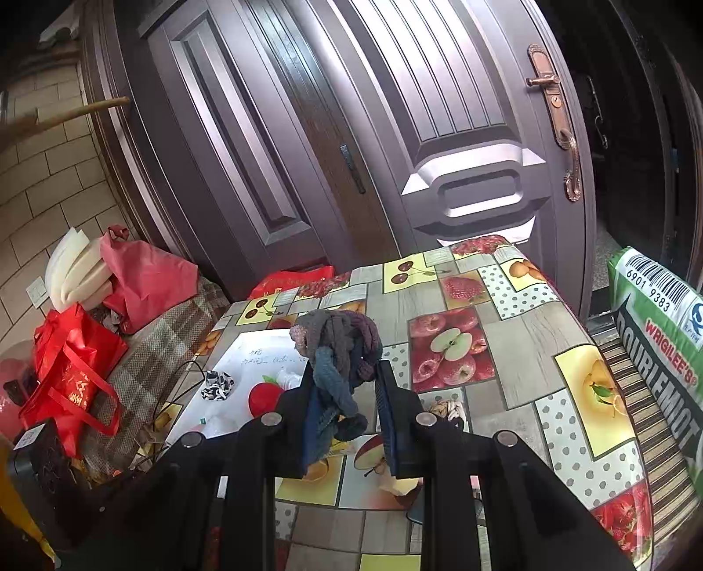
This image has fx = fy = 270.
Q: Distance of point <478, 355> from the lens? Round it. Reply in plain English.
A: The distance from the camera to point <478, 355> is 14 inches.
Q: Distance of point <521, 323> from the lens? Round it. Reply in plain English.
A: The distance from the camera to point <521, 323> is 14 inches.
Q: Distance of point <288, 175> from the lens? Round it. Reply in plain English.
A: The distance from the camera to point <288, 175> is 33 inches.
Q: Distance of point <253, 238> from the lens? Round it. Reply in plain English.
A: The distance from the camera to point <253, 238> is 40 inches.
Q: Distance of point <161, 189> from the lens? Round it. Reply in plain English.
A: The distance from the camera to point <161, 189> is 29 inches.
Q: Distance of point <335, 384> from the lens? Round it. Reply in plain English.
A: The distance from the camera to point <335, 384> is 4 inches.
